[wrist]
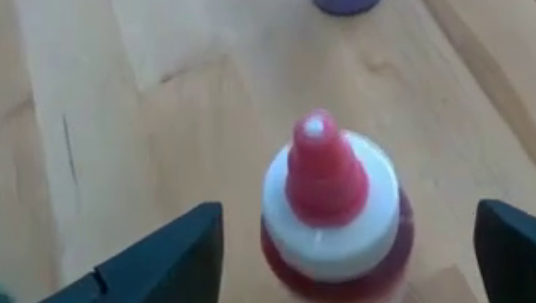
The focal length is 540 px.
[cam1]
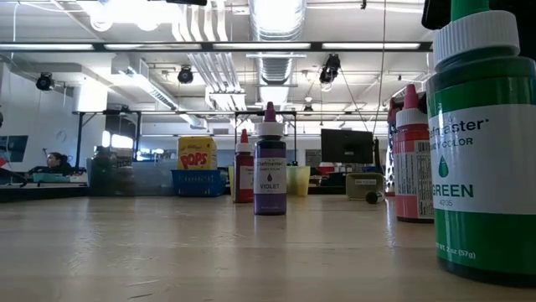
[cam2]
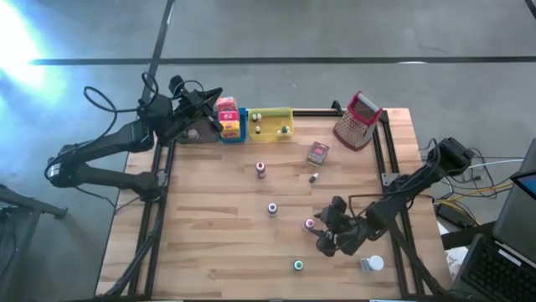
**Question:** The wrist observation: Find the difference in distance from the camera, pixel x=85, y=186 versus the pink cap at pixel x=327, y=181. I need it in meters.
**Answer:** 0.138 m

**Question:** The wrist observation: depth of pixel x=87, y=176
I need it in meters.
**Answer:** 0.229 m

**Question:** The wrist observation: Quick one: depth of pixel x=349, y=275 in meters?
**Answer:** 0.104 m

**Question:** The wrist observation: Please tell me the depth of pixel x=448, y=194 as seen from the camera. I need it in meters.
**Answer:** 0.195 m

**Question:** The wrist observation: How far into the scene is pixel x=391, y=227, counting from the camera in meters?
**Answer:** 0.102 m

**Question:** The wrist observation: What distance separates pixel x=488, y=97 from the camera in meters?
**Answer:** 0.209 m

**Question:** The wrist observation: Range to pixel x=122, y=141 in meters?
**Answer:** 0.234 m

